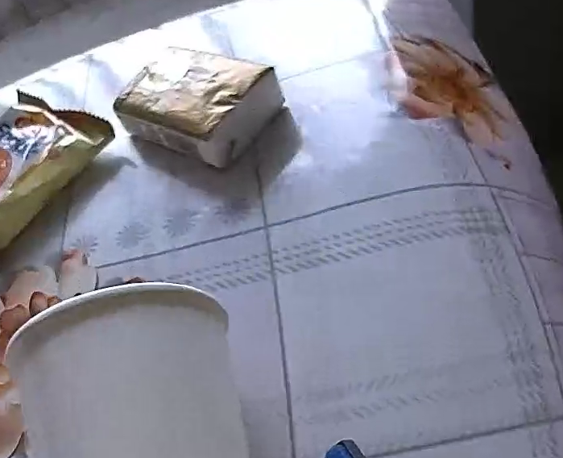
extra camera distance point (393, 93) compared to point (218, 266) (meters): 0.047
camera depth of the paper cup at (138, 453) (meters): 0.106
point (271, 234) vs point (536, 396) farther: point (271, 234)
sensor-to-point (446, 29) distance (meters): 0.299
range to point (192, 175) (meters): 0.240
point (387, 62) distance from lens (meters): 0.268
